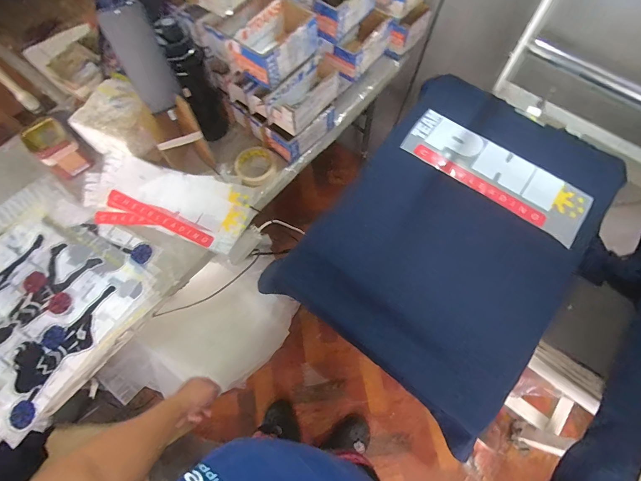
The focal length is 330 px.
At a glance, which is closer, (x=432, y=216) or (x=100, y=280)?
(x=432, y=216)

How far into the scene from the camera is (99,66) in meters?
0.801

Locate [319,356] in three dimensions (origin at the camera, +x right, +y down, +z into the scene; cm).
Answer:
(-0.1, 49.9, 141.9)

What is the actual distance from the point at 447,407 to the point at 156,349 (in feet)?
2.482

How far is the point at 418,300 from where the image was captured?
0.630 meters

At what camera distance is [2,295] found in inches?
28.42

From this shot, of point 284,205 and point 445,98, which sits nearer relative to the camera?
point 445,98

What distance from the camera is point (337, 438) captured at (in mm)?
1241

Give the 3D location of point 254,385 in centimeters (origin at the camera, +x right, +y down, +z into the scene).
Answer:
(-27.2, 60.2, 137.3)

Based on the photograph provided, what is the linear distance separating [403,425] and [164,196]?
3.958 ft

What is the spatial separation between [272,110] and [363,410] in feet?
3.819

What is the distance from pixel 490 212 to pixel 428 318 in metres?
0.236

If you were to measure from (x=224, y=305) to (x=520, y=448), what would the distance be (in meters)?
1.221

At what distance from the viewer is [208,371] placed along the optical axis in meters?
0.913

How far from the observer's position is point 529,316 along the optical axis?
1.802 feet

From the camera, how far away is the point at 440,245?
0.644 metres

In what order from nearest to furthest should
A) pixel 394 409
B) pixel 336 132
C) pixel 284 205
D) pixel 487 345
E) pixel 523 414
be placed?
pixel 487 345, pixel 336 132, pixel 523 414, pixel 394 409, pixel 284 205

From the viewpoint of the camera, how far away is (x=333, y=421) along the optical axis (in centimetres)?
131.8

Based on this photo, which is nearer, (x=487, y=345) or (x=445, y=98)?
(x=487, y=345)

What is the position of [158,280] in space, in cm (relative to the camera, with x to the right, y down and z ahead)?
(-34.8, 8.6, 71.8)

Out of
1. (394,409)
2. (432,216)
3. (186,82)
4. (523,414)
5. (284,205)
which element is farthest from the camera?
(284,205)

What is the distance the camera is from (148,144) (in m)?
0.788

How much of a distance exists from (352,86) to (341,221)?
1.562 ft
